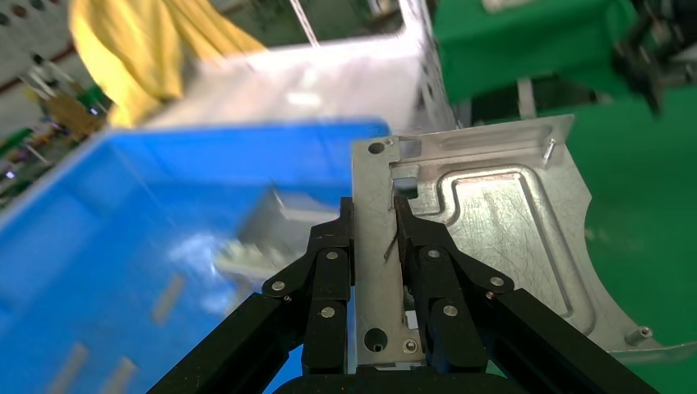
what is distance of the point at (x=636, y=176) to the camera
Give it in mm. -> The camera's distance to the point at (x=636, y=176) comes out to 571mm.
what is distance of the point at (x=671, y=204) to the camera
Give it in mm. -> The camera's distance to the point at (x=671, y=204) comes out to 516mm.
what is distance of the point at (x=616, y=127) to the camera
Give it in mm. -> The camera's distance to the point at (x=616, y=127) comes out to 653mm.
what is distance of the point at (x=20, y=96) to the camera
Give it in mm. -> The camera's distance to the point at (x=20, y=96) comes out to 3223mm.
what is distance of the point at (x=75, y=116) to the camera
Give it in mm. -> The camera's distance to the point at (x=75, y=116) comes out to 3069mm.
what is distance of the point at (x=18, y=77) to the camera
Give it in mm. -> The camera's distance to the point at (x=18, y=77) comes out to 3233mm.
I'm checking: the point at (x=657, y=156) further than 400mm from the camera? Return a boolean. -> True
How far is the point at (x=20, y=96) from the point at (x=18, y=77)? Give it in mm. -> The distance of the point at (x=20, y=96) from the point at (x=18, y=77) is about 177mm.
